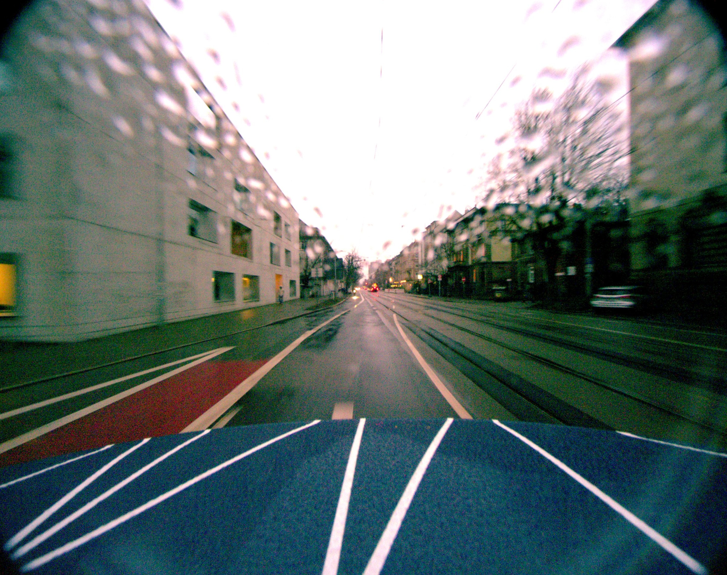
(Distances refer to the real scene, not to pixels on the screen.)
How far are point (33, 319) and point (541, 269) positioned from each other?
35.8 metres

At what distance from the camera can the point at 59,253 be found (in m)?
7.84

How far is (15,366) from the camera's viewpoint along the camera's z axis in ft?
20.2

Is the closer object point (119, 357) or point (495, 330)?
point (119, 357)

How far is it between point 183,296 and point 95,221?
16.0ft

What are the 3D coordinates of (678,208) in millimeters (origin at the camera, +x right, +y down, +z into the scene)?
(19592, -4889, 16104)

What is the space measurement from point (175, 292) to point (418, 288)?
163 feet

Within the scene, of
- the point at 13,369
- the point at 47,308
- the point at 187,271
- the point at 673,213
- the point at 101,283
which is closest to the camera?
the point at 13,369

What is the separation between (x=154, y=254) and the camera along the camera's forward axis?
11.1 m

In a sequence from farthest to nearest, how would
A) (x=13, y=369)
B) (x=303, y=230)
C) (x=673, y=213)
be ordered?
(x=303, y=230), (x=673, y=213), (x=13, y=369)

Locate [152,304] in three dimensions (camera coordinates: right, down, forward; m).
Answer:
(-8.92, 0.71, 10.96)

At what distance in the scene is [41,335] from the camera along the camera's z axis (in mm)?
7830

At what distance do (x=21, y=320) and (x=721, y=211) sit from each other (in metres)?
30.0

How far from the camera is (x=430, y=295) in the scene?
47.5 meters

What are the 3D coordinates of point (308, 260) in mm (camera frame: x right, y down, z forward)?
(-9261, -4534, 43673)

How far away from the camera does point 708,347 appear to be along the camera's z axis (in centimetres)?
658

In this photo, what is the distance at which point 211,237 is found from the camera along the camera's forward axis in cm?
1568

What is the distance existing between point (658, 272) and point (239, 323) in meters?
26.4

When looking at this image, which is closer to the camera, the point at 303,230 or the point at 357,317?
the point at 357,317

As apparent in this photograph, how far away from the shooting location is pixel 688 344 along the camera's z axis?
22.9 ft

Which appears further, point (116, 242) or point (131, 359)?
point (116, 242)

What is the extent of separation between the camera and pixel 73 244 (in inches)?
315

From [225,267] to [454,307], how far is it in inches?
640
